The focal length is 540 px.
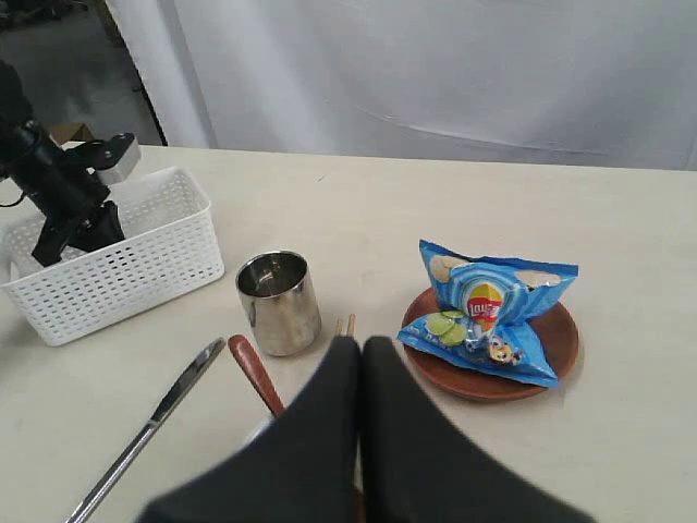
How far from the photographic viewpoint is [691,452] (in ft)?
1.227

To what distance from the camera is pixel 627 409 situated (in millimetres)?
409

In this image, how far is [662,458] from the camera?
0.374 meters

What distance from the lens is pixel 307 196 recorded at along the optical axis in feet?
2.425

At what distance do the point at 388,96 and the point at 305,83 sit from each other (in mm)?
176

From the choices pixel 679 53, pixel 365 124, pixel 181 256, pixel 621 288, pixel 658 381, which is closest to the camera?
pixel 658 381

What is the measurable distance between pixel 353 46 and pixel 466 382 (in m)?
0.741

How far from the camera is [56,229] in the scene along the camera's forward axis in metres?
0.530

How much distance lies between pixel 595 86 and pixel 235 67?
0.647 m

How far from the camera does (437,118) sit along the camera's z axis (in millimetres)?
1022

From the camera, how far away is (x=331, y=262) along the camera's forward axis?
0.611 metres

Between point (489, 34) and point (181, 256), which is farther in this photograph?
point (489, 34)

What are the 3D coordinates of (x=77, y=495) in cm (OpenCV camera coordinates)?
(-21.1, 20.0, 42.4)

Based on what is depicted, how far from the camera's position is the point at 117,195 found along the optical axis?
2.180 ft

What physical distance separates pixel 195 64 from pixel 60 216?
25.53 inches

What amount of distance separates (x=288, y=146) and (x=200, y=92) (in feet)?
0.698

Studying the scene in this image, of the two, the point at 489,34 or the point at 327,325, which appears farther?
the point at 489,34

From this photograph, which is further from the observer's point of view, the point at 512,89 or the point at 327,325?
the point at 512,89

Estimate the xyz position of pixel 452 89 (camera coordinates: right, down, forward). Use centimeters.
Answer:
(19.1, -27.2, 97.8)

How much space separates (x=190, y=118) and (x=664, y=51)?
0.870 metres

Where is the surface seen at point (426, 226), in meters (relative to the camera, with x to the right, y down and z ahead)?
(0.095, -0.016, 0.641)

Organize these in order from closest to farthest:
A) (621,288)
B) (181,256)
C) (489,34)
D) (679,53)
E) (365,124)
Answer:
(621,288) < (181,256) < (679,53) < (489,34) < (365,124)

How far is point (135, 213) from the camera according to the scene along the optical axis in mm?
681
